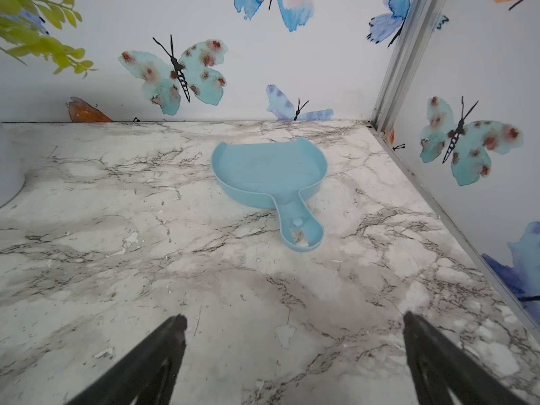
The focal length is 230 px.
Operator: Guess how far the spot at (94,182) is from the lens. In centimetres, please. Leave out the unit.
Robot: 27.3
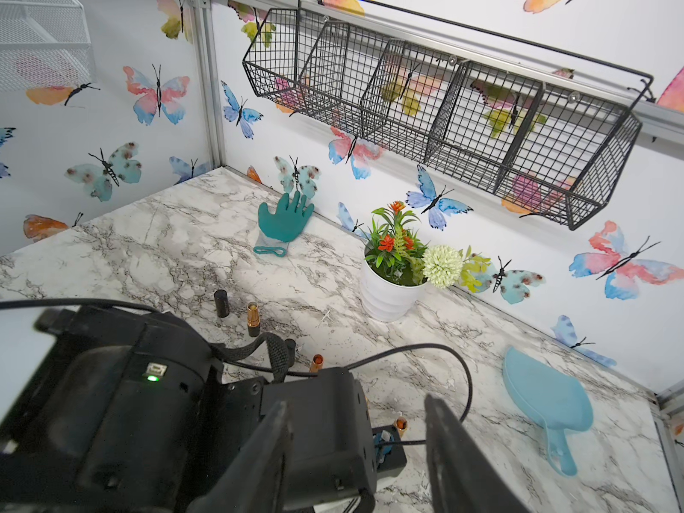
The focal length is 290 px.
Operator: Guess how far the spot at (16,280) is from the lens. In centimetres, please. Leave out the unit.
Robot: 48.1
